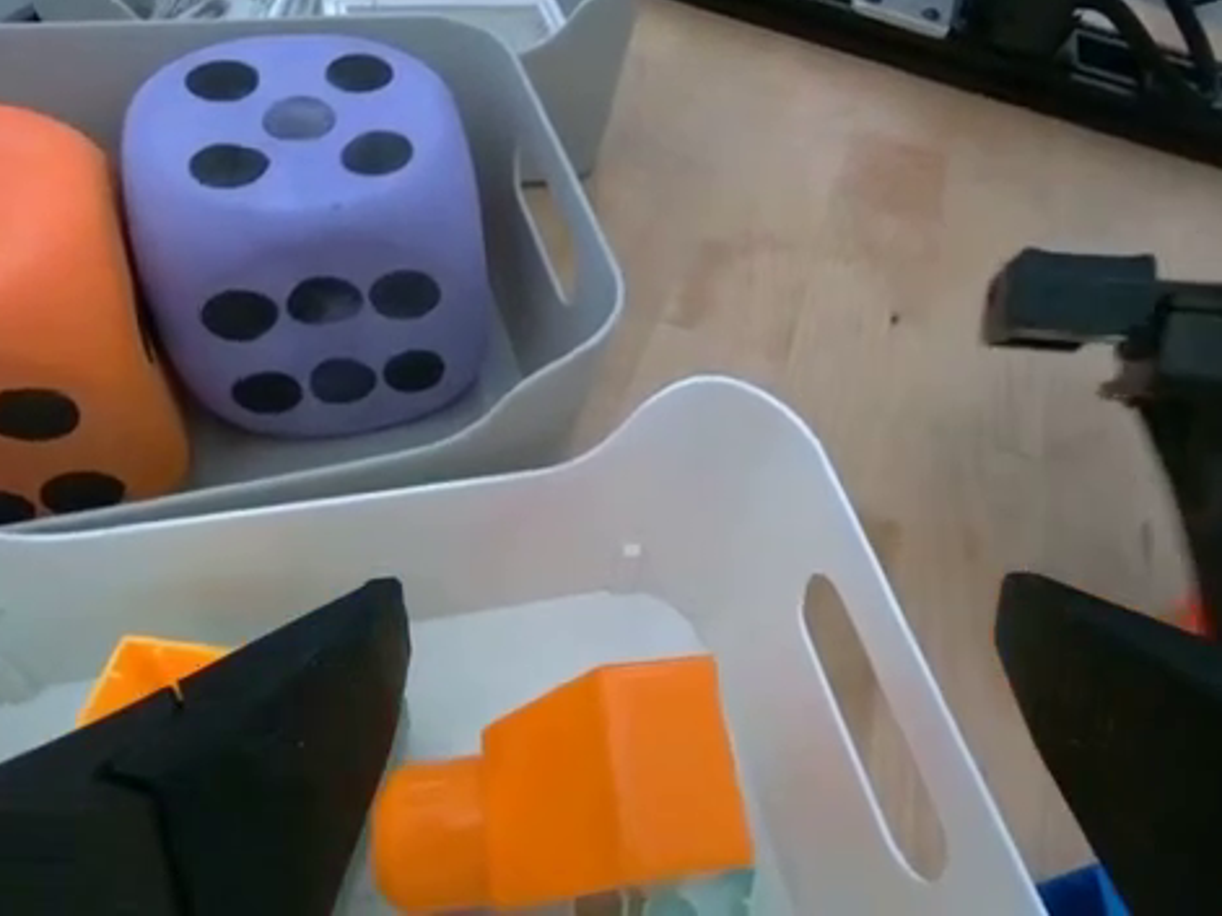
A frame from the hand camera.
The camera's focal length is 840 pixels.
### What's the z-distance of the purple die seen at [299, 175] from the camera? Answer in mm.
It's roughly 189 millimeters from the lens.

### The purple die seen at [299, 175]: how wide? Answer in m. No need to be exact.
Close to 0.08 meters.

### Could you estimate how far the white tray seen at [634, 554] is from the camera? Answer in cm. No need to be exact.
21 centimeters from the camera.

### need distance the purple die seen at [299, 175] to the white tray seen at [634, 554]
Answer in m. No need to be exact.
Best guess: 0.12 meters.

